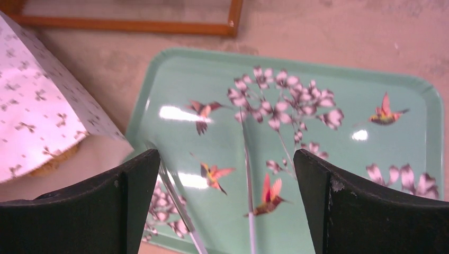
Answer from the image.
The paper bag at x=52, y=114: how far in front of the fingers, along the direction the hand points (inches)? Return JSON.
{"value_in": 3.8}
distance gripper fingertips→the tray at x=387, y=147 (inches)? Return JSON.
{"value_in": 11.0}
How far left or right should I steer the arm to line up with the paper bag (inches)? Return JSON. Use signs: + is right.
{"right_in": -8.0}
